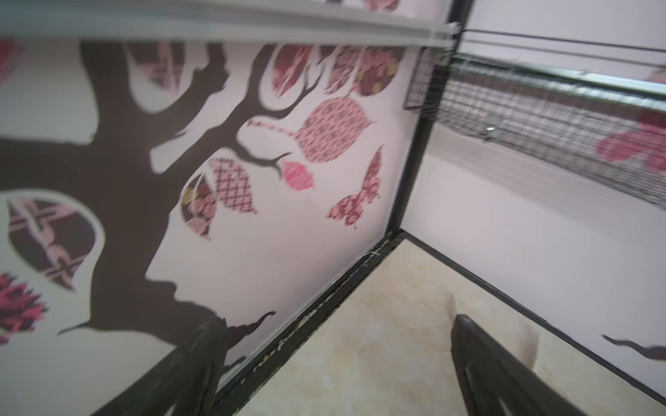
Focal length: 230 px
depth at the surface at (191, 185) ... 8.7 inches
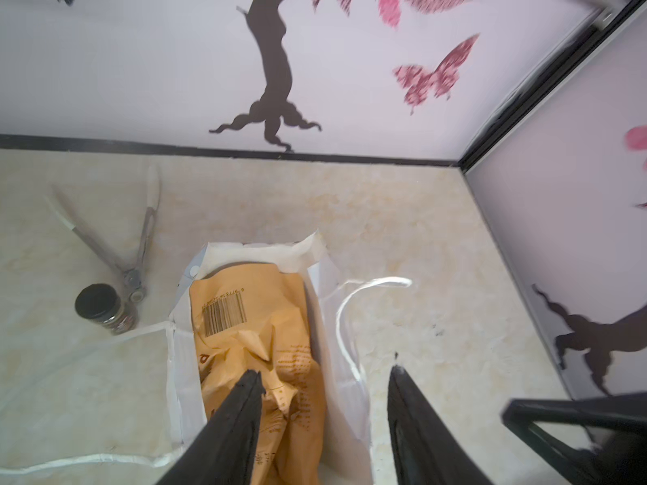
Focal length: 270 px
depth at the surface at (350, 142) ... 27.8 inches
